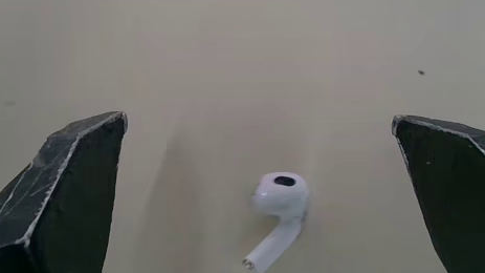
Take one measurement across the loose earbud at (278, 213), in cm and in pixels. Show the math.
Actual size ≈ 2.6 cm
Endpoints: (271, 265), (284, 172)
Apparent size = √((284 − 271)² + (265 − 172)²) = 94 px
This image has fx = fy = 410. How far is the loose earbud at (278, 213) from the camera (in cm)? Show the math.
Distance from the camera = focal length × actual size / apparent size = 410 × 2.6 / 94 = 11.3 cm
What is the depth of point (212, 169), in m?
0.12
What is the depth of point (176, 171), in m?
0.12
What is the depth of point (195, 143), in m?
0.13
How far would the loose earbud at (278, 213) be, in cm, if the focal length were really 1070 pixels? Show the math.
Distance from the camera = focal length × actual size / apparent size = 1070 × 2.6 / 94 = 29.6 cm
